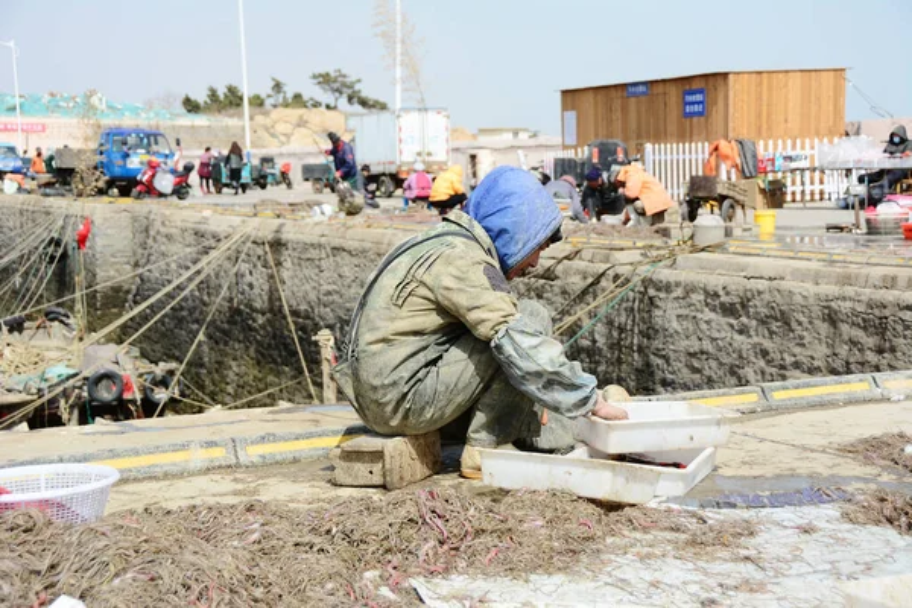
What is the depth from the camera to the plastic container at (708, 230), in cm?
991.4
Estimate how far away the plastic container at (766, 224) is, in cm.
1176.6
